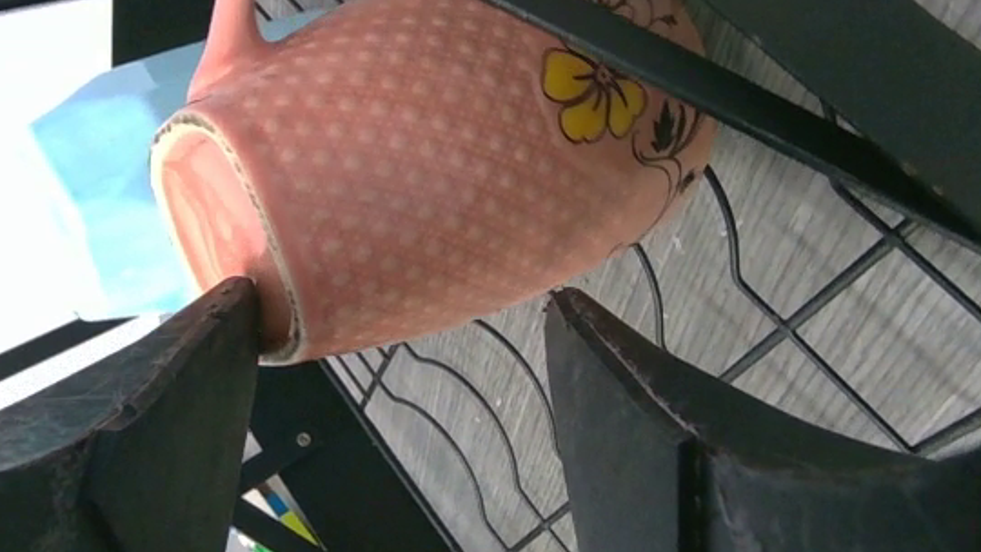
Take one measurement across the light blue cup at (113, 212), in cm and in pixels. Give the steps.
Physical span ≈ 7.1 cm
Edges: (112, 319), (116, 68)
Span in pixels = √((116 − 112)² + (319 − 68)²) = 251 px
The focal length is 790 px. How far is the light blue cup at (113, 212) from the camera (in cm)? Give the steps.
Distance = focal length × physical span ÷ span in pixels = 790 × 7.1 ÷ 251 = 22.3 cm
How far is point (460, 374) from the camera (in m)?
0.295
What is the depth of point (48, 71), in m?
0.493
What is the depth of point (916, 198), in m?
0.112
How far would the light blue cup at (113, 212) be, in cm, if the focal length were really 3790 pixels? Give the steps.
Distance = focal length × physical span ÷ span in pixels = 3790 × 7.1 ÷ 251 = 107.2 cm
